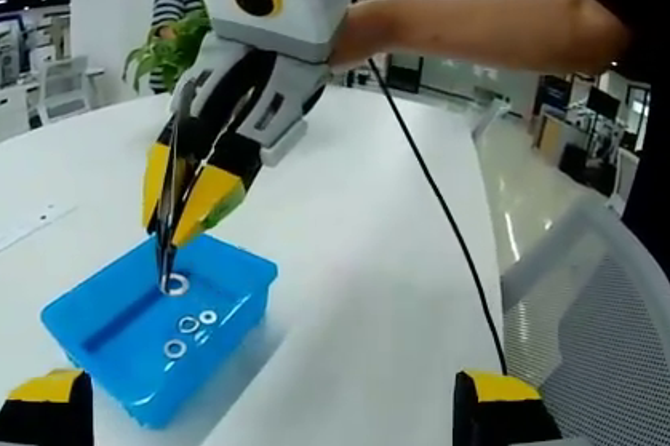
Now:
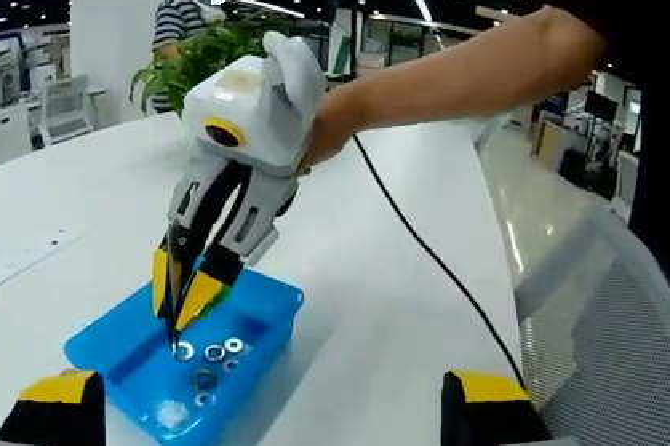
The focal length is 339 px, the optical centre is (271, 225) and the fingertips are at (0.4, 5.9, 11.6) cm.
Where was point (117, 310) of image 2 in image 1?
[95, 278]
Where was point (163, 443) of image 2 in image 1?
[131, 411]
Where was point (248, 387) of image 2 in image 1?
[218, 359]
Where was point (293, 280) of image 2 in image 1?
[269, 255]
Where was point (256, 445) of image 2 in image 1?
[223, 417]
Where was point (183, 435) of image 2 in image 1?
[150, 401]
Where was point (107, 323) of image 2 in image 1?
[88, 290]
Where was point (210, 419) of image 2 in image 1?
[177, 388]
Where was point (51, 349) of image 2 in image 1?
[32, 317]
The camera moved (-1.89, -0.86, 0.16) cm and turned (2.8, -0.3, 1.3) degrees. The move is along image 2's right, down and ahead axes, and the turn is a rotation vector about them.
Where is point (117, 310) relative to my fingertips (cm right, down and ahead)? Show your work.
Match in image 1: (95, 278)
Lens distortion: too large to triangulate
Estimated depth ≈ 24.7 cm
Right of the camera ≈ -12.4 cm
Down from the camera ≈ 6.9 cm
Offset = (right, down, depth) - fingertips = (-12.4, 6.9, 24.7) - (0.4, 5.9, 11.6) = (-12.8, 1.0, 13.1) cm
Between the fingers? no
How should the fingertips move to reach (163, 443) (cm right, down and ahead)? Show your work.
Match in image 1: (131, 411)
Lens distortion: too large to triangulate
Estimated depth ≈ 15.9 cm
Right of the camera ≈ -6.2 cm
Down from the camera ≈ 12.7 cm
Offset = (right, down, depth) - fingertips = (-6.2, 12.7, 15.9) - (0.4, 5.9, 11.6) = (-6.6, 6.8, 4.3) cm
Between the fingers? no
